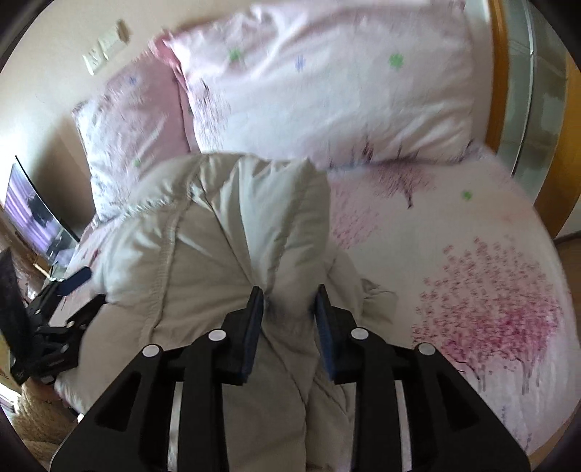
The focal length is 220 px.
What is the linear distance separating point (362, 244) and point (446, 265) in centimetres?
10.4

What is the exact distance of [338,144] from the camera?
32.2cm

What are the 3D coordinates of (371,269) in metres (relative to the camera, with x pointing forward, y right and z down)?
(0.229, 0.089, 0.036)

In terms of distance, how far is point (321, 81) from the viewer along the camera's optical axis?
0.26m

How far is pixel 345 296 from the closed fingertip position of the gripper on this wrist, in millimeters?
35

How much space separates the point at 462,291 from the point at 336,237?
0.533ft

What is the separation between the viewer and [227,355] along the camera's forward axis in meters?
0.07

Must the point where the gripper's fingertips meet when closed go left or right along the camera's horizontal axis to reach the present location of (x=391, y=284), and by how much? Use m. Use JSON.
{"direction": "right", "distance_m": 0.104}

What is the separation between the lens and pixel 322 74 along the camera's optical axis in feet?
0.83

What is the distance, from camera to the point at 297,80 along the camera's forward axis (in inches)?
10.51

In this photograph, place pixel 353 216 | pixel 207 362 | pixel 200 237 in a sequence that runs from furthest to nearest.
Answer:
pixel 353 216 > pixel 200 237 > pixel 207 362

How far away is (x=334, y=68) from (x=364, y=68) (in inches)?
1.67

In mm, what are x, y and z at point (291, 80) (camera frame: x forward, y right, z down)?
(270, 3, -228)

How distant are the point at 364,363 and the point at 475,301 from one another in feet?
0.64

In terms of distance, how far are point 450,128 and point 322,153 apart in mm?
229

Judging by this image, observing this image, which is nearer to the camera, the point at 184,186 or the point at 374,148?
the point at 184,186

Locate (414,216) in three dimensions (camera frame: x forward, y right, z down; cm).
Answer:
(25.7, 16.1, -2.6)

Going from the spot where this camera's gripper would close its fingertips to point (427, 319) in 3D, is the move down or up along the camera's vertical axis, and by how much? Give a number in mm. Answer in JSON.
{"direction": "down", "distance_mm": 42}

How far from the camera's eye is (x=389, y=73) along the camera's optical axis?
228 mm

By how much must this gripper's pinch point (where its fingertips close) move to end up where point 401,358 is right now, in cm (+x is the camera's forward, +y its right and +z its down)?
(-6.5, 3.9, 0.7)

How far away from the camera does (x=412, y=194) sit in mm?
282

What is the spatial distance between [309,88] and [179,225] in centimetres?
26.7

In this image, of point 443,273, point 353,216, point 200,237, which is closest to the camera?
point 200,237

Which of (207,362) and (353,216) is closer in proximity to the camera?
(207,362)

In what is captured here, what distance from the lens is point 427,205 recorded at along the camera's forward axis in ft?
0.85

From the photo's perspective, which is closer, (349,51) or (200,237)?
(200,237)

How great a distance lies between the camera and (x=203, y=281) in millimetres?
122
